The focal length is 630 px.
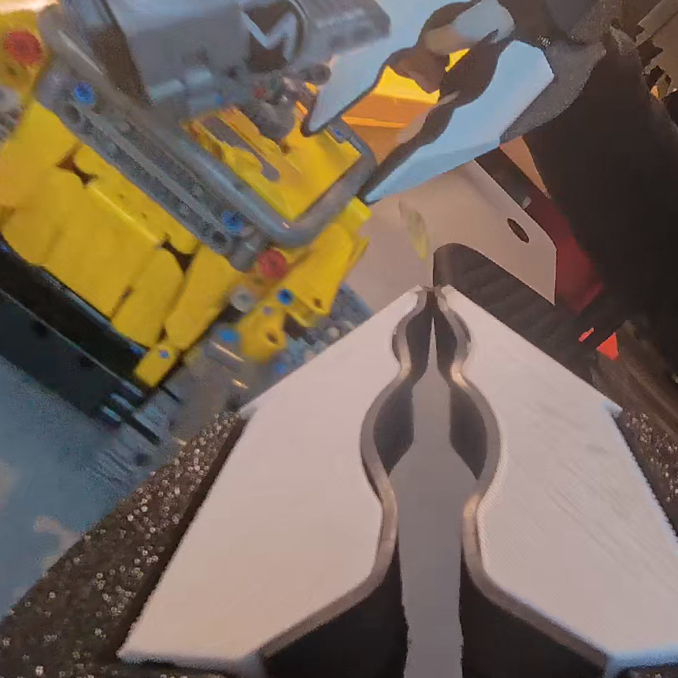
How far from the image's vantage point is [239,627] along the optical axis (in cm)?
6.8

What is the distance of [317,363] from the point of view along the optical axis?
0.361 ft

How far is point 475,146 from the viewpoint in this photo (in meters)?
0.246

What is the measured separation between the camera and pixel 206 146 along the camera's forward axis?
180 mm

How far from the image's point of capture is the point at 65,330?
0.692 ft

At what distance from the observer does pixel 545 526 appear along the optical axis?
0.243 feet

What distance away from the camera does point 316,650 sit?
2.61 inches

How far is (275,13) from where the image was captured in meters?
0.159
